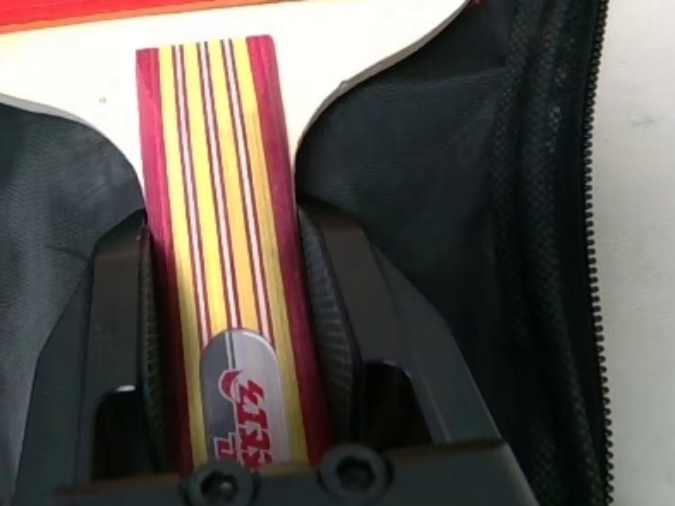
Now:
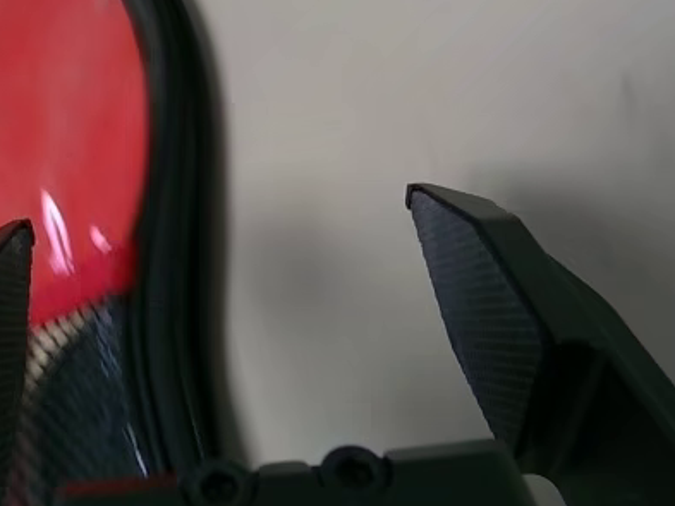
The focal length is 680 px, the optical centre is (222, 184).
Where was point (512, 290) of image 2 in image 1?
on the gripper
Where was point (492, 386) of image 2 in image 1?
on the gripper
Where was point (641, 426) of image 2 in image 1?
on the gripper
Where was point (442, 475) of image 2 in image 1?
on the gripper
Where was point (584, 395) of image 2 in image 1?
on the gripper
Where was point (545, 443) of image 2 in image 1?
on the gripper
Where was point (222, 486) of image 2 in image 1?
on the gripper
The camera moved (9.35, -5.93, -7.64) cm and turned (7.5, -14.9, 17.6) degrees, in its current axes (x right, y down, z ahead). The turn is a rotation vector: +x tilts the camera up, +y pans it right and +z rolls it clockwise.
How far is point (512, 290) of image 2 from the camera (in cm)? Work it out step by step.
In image 1: it moves with the camera, so can't triangulate
Depth ≈ 9.1 cm
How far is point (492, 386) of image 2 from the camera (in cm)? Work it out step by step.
In image 1: it moves with the camera, so can't triangulate
Depth ≈ 9.9 cm
